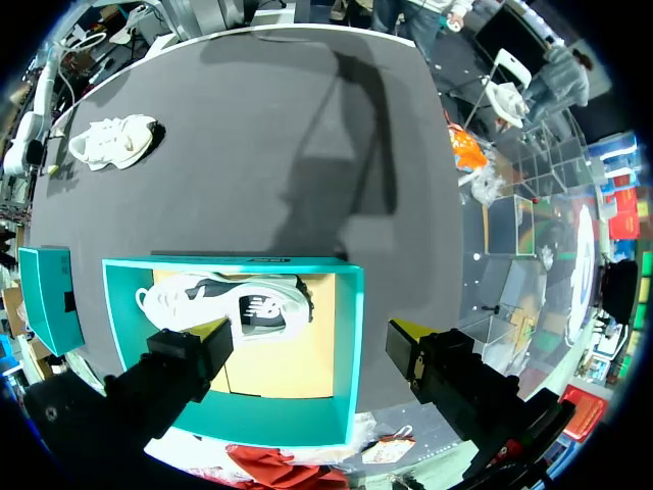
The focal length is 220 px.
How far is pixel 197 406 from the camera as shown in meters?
0.275

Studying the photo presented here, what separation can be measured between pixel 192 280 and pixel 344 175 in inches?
12.23

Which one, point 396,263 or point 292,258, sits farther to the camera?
point 396,263

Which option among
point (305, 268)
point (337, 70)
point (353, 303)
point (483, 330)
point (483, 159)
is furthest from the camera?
point (483, 330)

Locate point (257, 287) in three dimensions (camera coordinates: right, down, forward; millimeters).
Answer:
(-80, 56, 269)

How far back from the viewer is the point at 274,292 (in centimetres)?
27.0

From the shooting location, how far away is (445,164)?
39.3 cm

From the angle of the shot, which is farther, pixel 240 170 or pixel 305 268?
pixel 240 170

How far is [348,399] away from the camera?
242 millimetres

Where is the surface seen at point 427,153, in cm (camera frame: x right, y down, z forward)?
(22.8, -19.1, 38.8)

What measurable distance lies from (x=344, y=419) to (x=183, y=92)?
73.0cm

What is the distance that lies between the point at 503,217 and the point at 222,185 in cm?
189.8

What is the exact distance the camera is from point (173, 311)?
0.265m

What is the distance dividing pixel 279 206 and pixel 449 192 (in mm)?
351

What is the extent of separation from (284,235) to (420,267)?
26.4 cm

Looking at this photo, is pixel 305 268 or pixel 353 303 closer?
pixel 305 268

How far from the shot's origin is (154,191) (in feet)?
1.102

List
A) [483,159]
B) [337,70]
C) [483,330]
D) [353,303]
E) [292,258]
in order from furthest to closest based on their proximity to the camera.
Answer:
[483,330] > [483,159] > [337,70] > [292,258] > [353,303]

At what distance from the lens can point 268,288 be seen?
271mm

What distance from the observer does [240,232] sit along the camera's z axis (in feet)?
1.160

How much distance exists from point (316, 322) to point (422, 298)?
21.3 centimetres

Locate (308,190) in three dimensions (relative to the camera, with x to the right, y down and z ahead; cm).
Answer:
(-1.8, -9.3, 36.5)

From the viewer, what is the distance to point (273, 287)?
0.279 meters
